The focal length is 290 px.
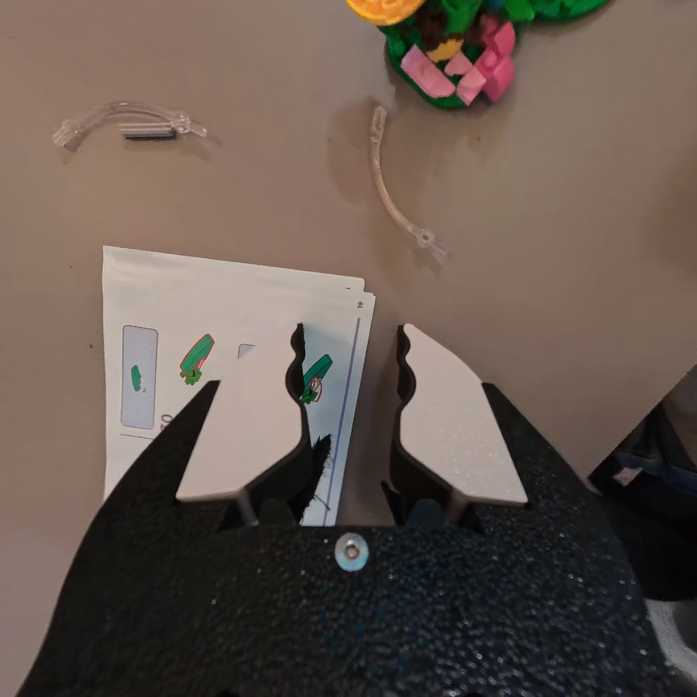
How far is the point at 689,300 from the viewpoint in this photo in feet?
0.462

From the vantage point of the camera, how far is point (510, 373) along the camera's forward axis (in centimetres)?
14.9

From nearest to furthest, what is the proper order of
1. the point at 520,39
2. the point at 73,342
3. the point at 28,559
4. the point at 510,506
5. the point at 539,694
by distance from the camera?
1. the point at 539,694
2. the point at 510,506
3. the point at 520,39
4. the point at 73,342
5. the point at 28,559

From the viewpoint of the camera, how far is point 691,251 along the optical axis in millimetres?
137

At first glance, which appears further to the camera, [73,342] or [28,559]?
[28,559]

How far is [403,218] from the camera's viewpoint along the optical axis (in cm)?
13.5

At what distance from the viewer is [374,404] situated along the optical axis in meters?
0.153

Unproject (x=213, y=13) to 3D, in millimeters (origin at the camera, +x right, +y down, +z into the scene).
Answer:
(-57, -142, 124)

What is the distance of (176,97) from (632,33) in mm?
197

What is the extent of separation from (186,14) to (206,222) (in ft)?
0.273

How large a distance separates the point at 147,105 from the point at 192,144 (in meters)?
0.024

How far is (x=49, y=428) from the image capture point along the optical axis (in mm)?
157

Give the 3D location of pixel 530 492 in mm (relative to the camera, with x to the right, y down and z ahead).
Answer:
(39, 31, 63)

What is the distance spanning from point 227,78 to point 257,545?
0.175 m

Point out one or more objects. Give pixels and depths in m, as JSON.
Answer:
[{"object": "brick plant model", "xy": [452, 49], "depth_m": 0.113}]

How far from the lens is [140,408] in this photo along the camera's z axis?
0.505 ft

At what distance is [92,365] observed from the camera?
5.93 inches

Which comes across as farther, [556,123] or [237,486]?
[556,123]
